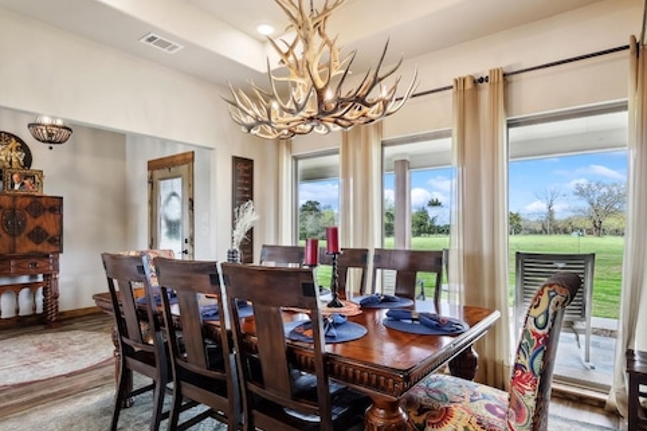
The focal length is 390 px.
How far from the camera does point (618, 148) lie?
9.75ft

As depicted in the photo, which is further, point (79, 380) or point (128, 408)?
point (79, 380)

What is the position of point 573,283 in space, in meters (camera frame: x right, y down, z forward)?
(0.92, 0.25, 1.47)

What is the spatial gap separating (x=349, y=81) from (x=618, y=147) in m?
2.42

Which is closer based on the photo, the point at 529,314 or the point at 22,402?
the point at 529,314

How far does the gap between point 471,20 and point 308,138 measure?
204 centimetres

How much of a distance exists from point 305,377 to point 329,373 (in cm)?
44

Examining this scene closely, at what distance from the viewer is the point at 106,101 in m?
3.41

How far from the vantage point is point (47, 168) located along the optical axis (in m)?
5.33

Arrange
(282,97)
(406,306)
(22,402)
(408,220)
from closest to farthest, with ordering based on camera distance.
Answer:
(406,306)
(22,402)
(408,220)
(282,97)

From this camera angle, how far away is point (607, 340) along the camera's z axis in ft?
10.3

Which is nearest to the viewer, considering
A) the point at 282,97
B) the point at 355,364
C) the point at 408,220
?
the point at 355,364

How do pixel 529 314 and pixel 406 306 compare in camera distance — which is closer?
pixel 529 314

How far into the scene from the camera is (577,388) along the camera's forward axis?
296cm

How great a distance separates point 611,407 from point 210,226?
3.94 m

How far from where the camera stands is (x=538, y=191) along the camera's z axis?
3.27m

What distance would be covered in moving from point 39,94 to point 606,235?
4387 mm

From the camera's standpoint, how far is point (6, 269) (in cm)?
461

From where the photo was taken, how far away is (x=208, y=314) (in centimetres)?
205

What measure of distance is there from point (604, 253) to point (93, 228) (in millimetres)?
6225

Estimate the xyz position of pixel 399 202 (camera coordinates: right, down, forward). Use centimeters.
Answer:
(74, -13, 394)

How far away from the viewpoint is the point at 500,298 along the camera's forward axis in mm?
3110

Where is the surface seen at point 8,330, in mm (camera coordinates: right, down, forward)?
(-3922, 1439, 4717)
